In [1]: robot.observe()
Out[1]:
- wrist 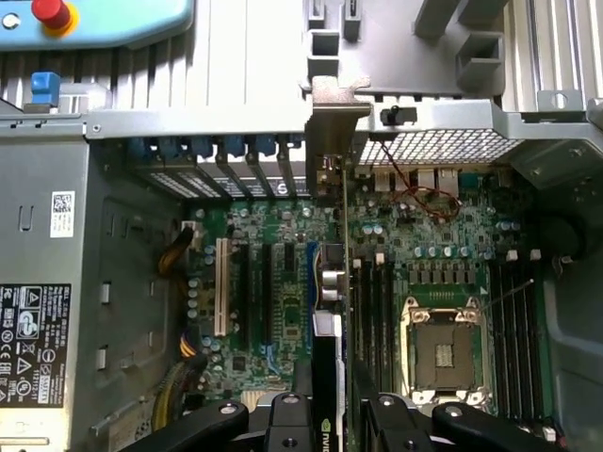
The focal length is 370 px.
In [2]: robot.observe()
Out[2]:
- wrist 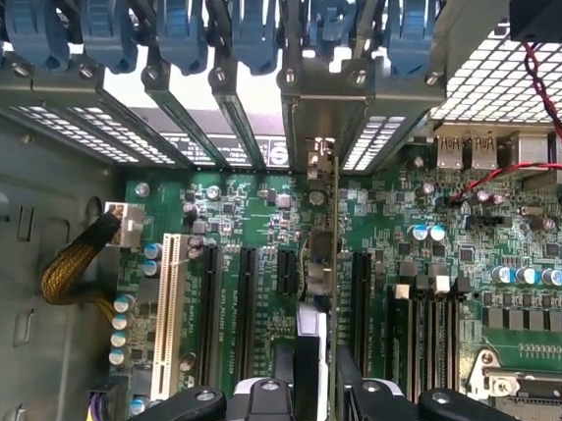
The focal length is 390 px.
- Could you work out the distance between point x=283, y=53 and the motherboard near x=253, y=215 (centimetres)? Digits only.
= 12.0
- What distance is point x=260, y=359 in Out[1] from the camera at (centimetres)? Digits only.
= 33.2
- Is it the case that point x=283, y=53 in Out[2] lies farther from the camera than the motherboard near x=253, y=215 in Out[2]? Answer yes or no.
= no
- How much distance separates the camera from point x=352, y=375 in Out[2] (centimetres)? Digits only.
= 11.8
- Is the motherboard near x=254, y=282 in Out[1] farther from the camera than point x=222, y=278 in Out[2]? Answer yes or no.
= yes
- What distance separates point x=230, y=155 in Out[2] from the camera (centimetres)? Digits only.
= 19.4
